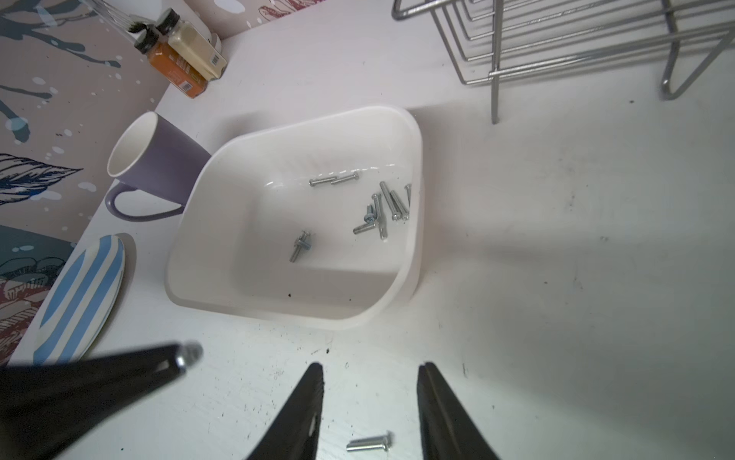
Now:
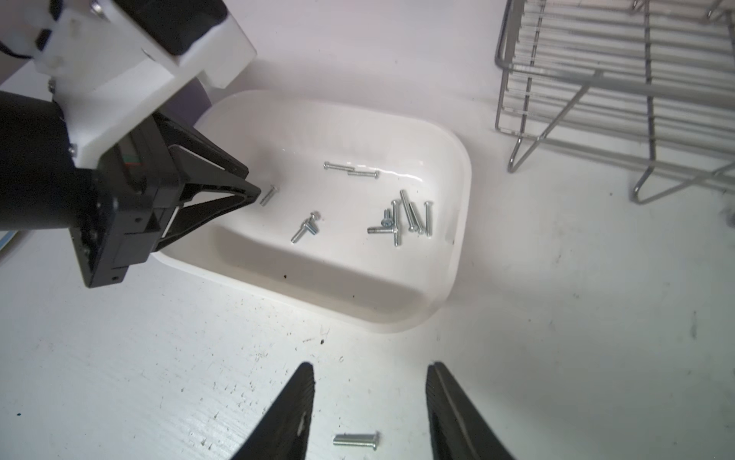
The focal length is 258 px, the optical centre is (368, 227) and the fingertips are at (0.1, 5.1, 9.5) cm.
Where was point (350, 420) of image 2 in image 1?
[361, 427]
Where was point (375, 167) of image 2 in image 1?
[355, 169]
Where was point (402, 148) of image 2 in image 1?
[364, 141]
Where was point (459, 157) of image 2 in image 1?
[410, 129]
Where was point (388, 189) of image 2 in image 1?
[370, 186]
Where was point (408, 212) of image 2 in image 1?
[389, 201]
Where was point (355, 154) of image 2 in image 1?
[328, 164]
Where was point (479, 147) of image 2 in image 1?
[455, 109]
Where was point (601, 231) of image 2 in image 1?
[623, 150]
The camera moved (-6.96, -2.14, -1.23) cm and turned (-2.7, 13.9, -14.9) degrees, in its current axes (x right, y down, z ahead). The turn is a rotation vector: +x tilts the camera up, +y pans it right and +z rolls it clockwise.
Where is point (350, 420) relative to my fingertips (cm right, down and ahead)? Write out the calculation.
Match in image 1: (361, 427)
Lens distortion: small
Corrected for the turn = (361, 427) rotated by (2.7, -13.9, 14.9) degrees = (247, 403)
Shift in x = 247 - 350 = -103 px
Pixels from centre = 247 - 368 = -121 px
Depth = (focal length · move right - pixels from centre · move ahead) / shift = (258 · (-6.96) - (-121) · (-1.23)) / (-103) = (-1795.68 - 148.83) / (-103) = -1944.51 / (-103) = 18.9 cm
Right of the camera ≈ -1.3 cm
Down from the camera ≈ 13.2 cm
From the fingertips = (right, down, depth) - fingertips = (-1.3, 13.2, 18.9) - (0.1, 5.1, 9.5) = (-1.4, 8.1, 9.4) cm
Between the fingers? no
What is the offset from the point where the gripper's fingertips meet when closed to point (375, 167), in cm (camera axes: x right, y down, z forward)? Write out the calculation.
Match in image 1: (355, 169)
Lens distortion: small
Corrected for the turn = (355, 169) rotated by (2.7, -13.9, 14.9) degrees = (308, 144)
Shift in x = 308 - 375 = -67 px
Pixels from centre = 308 - 368 = -60 px
Depth = (focal length · move right - pixels from centre · move ahead) / shift = (258 · (-6.96) - (-60) · (-1.23)) / (-67) = (-1795.68 - 73.8) / (-67) = -1869.48 / (-67) = 27.9 cm
Right of the camera ≈ 0.8 cm
Down from the camera ≈ -6.0 cm
From the fingertips = (right, down, depth) - fingertips = (0.8, -6.0, 27.9) - (0.1, 5.1, 9.5) = (0.7, -11.1, 18.4) cm
Between the fingers? no
